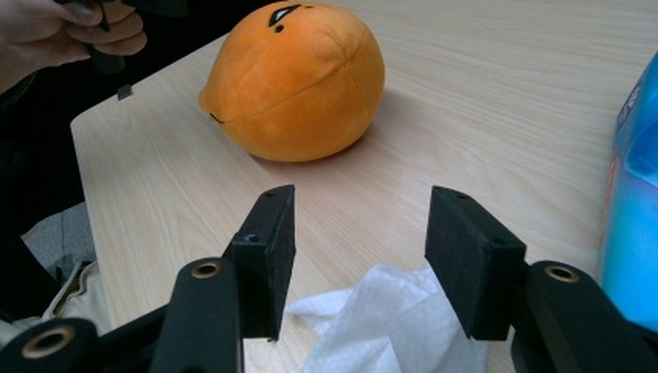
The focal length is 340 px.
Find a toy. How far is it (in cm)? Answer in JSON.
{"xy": [290, 95], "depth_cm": 21.0}
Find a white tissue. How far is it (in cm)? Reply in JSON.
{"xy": [385, 324], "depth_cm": 14.8}
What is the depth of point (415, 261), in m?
0.191
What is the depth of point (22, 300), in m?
0.387
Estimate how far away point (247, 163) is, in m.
0.300
